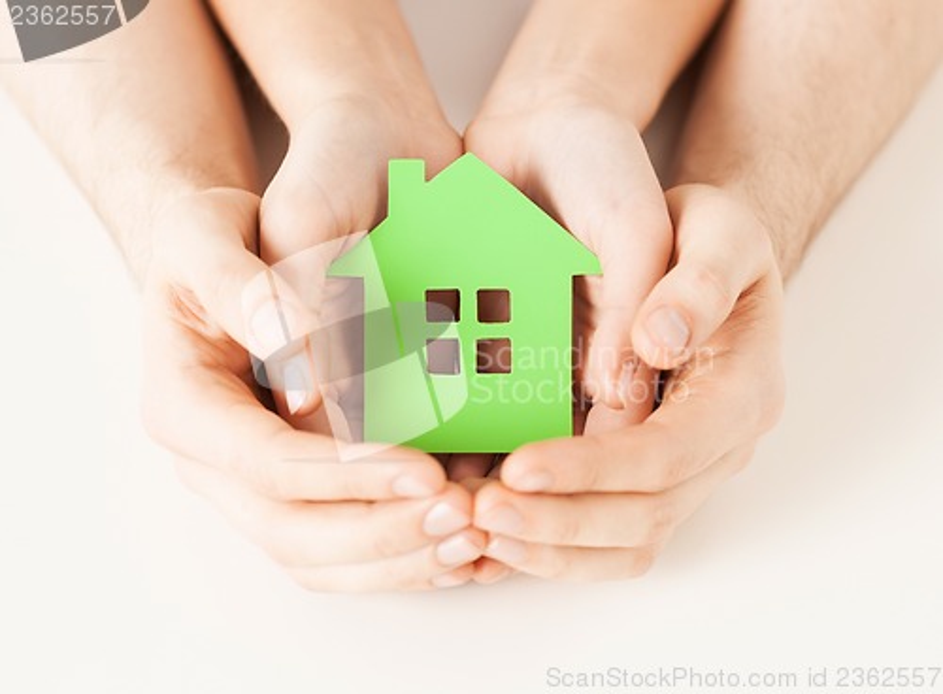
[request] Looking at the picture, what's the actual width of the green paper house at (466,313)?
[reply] approximately 10.2 cm
